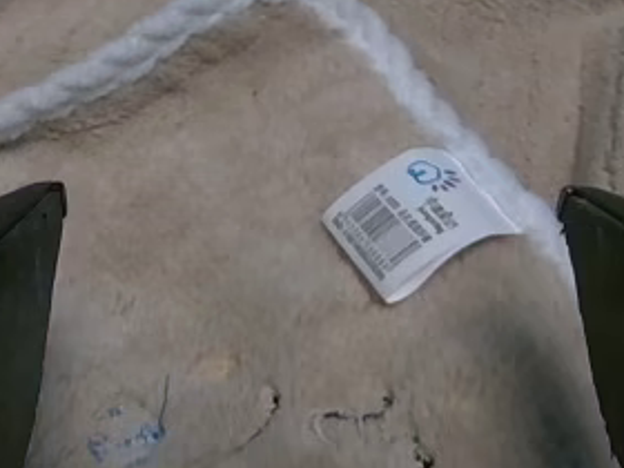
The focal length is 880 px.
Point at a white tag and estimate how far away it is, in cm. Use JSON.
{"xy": [420, 219], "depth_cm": 16.5}
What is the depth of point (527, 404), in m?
0.14
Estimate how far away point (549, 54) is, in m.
0.20
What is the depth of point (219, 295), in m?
0.17
